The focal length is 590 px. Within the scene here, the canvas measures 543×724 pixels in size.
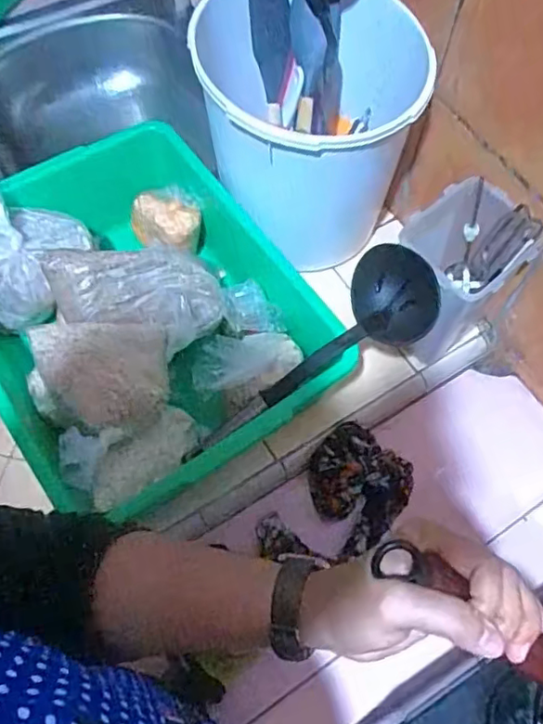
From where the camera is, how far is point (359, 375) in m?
0.693

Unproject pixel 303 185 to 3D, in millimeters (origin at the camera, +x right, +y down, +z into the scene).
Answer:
(38, -207, 687)

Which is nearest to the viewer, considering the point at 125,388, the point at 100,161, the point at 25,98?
the point at 125,388

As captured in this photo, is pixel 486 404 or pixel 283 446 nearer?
pixel 283 446

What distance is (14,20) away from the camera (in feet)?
3.375

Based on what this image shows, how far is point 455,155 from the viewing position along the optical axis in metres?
0.677

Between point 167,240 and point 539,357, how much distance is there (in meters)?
0.461

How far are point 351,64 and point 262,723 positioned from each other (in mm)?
745

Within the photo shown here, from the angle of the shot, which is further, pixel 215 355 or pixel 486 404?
pixel 486 404

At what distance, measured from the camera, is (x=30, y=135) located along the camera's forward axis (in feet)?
3.630

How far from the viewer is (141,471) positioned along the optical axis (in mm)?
574

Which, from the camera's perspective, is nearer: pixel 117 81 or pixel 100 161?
pixel 100 161

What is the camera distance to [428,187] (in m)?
0.725

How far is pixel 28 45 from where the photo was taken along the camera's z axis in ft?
3.463

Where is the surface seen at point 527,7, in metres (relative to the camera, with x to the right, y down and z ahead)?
(0.221, -0.304, 0.494)

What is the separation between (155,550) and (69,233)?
42.6cm

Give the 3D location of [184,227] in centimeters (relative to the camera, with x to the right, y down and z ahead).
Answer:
(-9.9, -15.5, 68.8)

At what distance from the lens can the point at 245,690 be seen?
56.6cm

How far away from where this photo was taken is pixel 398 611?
0.288 meters

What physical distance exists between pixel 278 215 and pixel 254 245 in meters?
0.117

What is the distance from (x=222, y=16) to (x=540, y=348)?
1.653 ft

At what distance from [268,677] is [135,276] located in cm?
41.8

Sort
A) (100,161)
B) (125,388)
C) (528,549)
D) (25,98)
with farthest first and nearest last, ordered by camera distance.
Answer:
(25,98) → (100,161) → (528,549) → (125,388)
